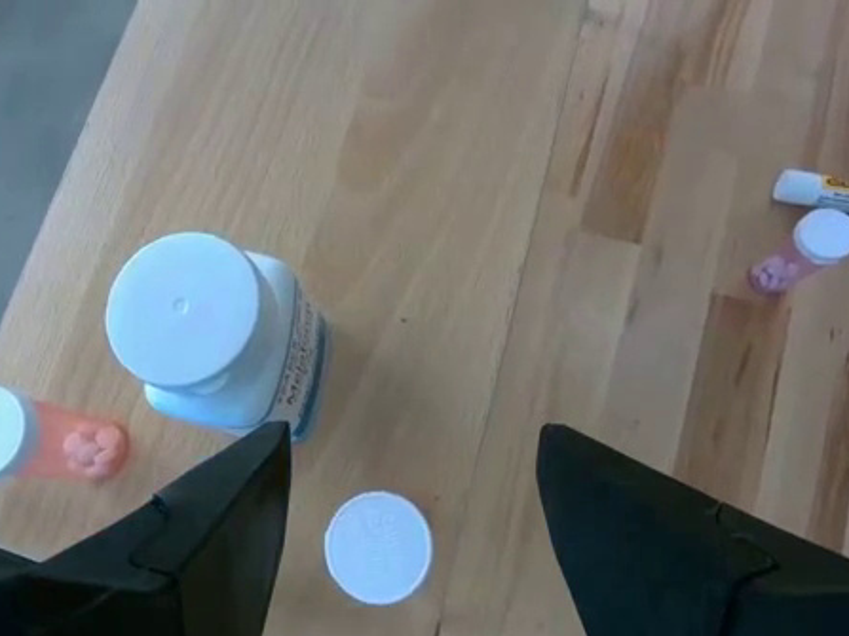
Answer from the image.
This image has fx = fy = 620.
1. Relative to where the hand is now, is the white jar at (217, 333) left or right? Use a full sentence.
Aligning the TCP with the white jar at (217, 333) requires a shift to the left.
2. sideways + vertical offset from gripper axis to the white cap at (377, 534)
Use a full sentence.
Move the gripper 0.9 centimeters to the left and 3.8 centimeters down.
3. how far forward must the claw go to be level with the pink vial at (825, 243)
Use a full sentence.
In the gripper's forward direction, the gap from the tips to the pink vial at (825, 243) measures 20.1 centimeters.
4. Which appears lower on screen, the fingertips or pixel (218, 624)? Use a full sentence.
In the camera image, pixel (218, 624) appears lower than the fingertips.
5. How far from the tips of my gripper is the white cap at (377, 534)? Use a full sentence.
The white cap at (377, 534) lies roughly 4.8 centimeters from the fingertips.
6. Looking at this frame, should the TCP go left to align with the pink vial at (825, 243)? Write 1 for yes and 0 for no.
0
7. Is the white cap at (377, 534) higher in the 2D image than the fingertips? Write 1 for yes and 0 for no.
0.
